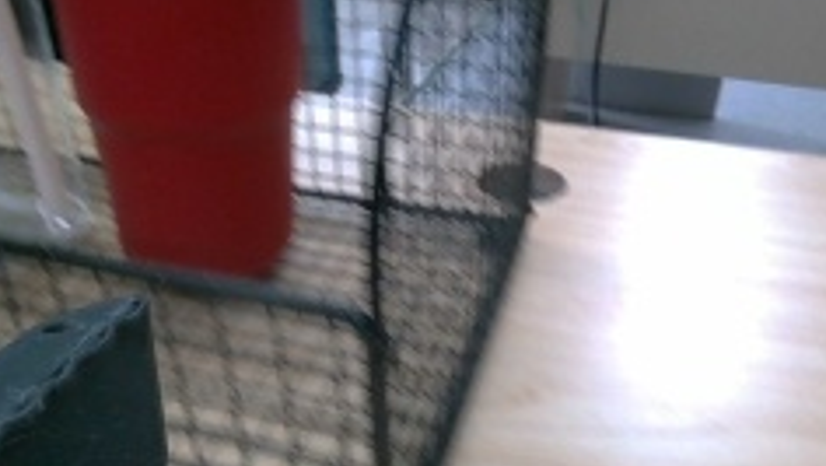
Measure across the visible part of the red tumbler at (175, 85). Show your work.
Real size ≈ 7.4 cm
Endpoints: (75, 85), (295, 85)
Apparent size = 295 - 75 = 220 px
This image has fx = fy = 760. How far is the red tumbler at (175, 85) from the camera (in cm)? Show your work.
Depth = focal length * real size / apparent size = 760 * 7.4 / 220 = 25.6 cm
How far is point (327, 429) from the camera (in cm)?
25.6
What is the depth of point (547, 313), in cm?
31.5
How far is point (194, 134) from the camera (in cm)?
26.2
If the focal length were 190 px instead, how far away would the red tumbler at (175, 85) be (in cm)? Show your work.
Depth = focal length * real size / apparent size = 190 * 7.4 / 220 = 6.4 cm
